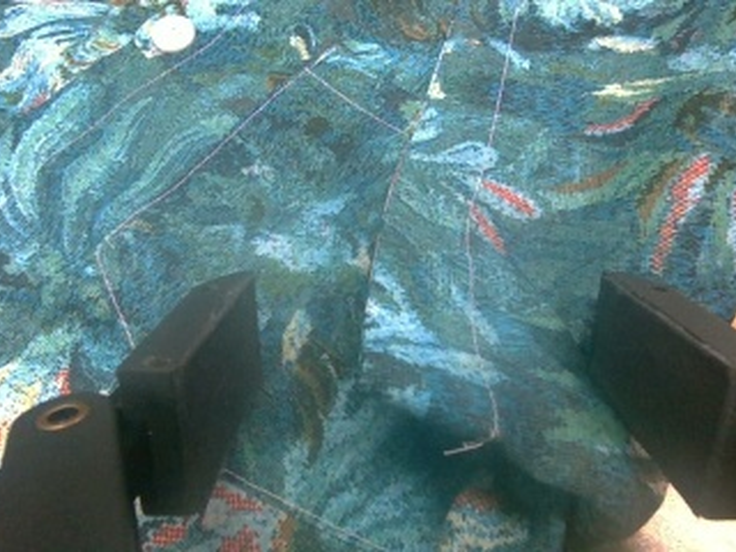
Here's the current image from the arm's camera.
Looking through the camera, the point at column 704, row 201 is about 9.0 cm away.
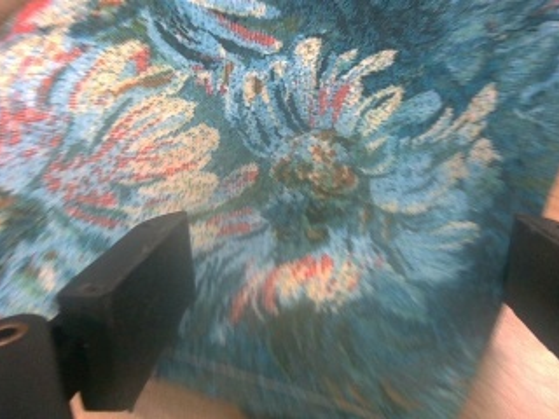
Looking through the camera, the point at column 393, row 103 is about 13.1 cm away.
